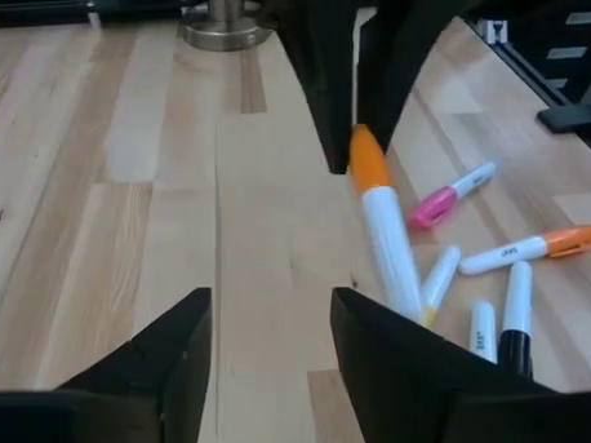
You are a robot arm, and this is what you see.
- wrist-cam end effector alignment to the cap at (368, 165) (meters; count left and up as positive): -0.037, 0.027
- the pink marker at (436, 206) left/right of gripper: right
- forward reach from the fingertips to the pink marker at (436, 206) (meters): 0.153
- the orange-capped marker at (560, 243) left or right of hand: right
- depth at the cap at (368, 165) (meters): 0.152
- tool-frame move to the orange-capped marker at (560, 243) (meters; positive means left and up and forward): -0.172, -0.028, 0.122
